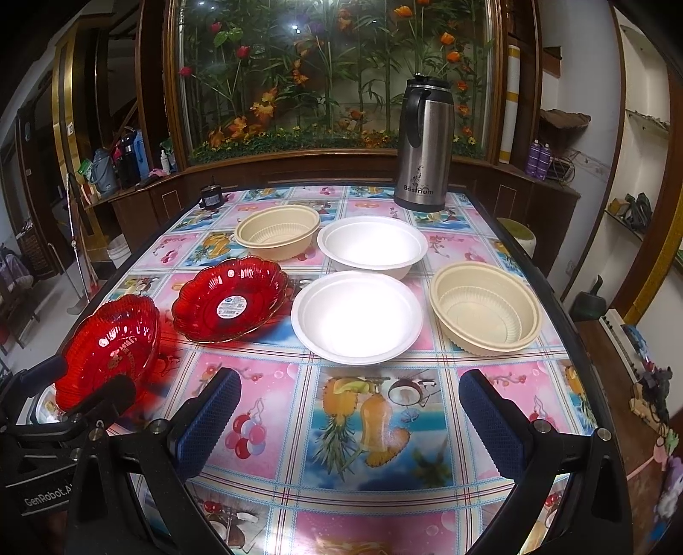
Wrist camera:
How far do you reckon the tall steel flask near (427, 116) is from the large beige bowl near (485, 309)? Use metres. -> roughly 0.382 metres
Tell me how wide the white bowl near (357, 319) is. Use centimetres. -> Maybe 12.9 centimetres.
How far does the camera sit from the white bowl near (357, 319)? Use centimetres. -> About 30.7 centimetres from the camera.
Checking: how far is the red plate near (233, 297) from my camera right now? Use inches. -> I'd say 13.4 inches.
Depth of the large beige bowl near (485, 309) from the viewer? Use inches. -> I'd say 12.6 inches.
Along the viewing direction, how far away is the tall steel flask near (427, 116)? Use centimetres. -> About 41.5 centimetres from the camera.
